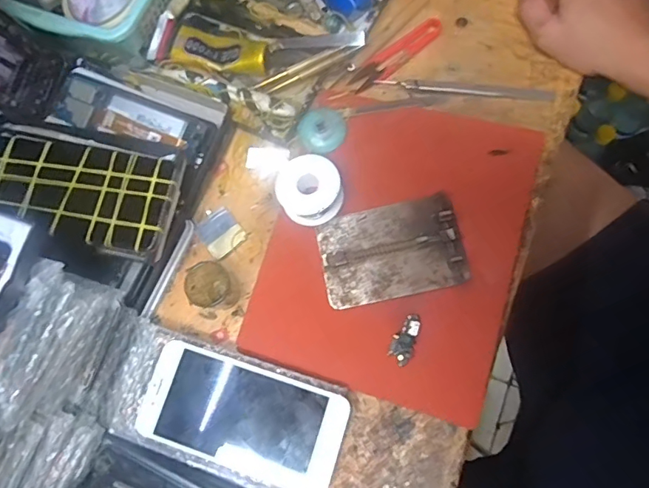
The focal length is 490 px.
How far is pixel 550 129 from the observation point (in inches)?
17.06

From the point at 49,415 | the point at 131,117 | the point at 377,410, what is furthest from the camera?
the point at 131,117

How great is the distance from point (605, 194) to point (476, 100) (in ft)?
0.643

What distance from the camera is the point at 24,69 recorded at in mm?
440

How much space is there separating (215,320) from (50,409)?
5.51 inches

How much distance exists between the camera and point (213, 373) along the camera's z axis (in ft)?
1.276

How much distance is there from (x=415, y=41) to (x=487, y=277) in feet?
0.763

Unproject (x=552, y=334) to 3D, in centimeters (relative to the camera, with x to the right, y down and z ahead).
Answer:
(20.2, 8.0, 44.3)

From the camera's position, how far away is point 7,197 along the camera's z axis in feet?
1.261

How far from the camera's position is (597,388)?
0.423 metres

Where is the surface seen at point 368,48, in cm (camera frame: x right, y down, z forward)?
(4.1, -18.4, 46.8)

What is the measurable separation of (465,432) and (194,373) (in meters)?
0.217

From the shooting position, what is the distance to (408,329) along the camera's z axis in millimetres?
402

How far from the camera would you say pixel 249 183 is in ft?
1.514

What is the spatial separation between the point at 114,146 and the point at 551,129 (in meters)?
0.370

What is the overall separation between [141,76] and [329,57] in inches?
7.07

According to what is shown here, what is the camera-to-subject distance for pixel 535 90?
1.465 feet

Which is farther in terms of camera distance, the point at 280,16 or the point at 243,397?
the point at 280,16

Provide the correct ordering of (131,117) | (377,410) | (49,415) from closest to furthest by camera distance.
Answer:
(49,415) → (377,410) → (131,117)

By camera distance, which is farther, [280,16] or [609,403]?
[280,16]

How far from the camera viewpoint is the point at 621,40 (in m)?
0.406

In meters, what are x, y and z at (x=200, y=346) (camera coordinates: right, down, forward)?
(-0.101, 0.083, 0.398)

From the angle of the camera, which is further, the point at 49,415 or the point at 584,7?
the point at 584,7
